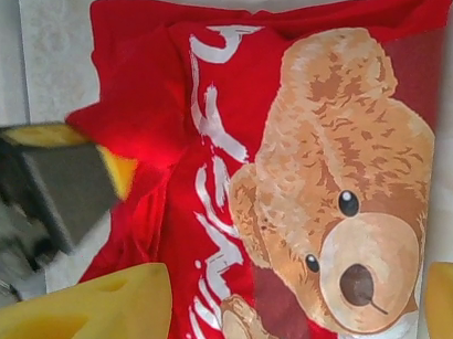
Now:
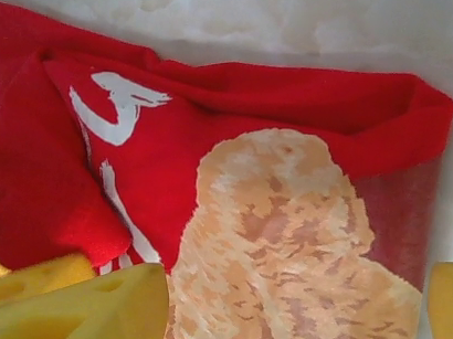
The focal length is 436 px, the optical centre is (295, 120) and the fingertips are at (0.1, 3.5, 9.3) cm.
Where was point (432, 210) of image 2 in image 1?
[439, 72]
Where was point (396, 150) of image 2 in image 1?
[411, 26]
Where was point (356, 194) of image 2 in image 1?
[385, 54]
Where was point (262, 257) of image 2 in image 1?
[323, 111]
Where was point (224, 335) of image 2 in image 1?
[293, 193]
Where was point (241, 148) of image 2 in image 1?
[311, 41]
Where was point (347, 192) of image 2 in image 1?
[380, 53]
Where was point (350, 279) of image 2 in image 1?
[382, 115]
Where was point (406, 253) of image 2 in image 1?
[419, 94]
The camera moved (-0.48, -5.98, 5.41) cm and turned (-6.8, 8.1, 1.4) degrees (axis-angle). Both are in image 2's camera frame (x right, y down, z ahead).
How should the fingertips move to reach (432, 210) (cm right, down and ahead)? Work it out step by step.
Match in image 1: (439, 72)
Lens distortion: small
Corrected for the turn = (439, 72) rotated by (6.8, -8.1, -1.4) degrees = (374, 19)
Disparity in y = 19 - 210 = -191 px
Pixels from centre = 19 - 120 = -101 px
Depth = (focal length * move down - pixels from centre * move ahead) / disparity = (436 * (-5.98) - (-101) * 5.41) / (-191) = (-2607.28 - (-546.41)) / (-191) = -2060.87 / (-191) = 10.8 cm
Right of the camera = (x - centre x) * depth / focal length = (432 - 295) * 10.8 / 436 = 3.4 cm
Down from the camera = (y - centre y) * depth / focal length = (210 - 120) * 10.8 / 436 = 2.2 cm
Offset = (right, down, depth) - fingertips = (3.4, 2.2, 10.8) - (0.1, 3.5, 9.3) = (3.3, -1.3, 1.5) cm
Between the fingers? no
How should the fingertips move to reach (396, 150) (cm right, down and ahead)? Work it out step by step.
Match in image 1: (411, 26)
Lens distortion: small
Corrected for the turn = (411, 26) rotated by (6.8, -8.1, -1.4) degrees = (347, -29)
Disparity in y = -29 - 150 = -179 px
Pixels from centre = -29 - 120 = -149 px
Depth = (focal length * move down - pixels from centre * move ahead) / disparity = (436 * (-5.98) - (-149) * 5.41) / (-179) = (-2607.28 - (-806.09)) / (-179) = -1801.19 / (-179) = 10.1 cm
Right of the camera = (x - centre x) * depth / focal length = (396 - 295) * 10.1 / 436 = 2.3 cm
Down from the camera = (y - centre y) * depth / focal length = (150 - 120) * 10.1 / 436 = 0.7 cm
Offset = (right, down, depth) - fingertips = (2.3, 0.7, 10.1) - (0.1, 3.5, 9.3) = (2.2, -2.8, 0.8) cm
Between the fingers? no
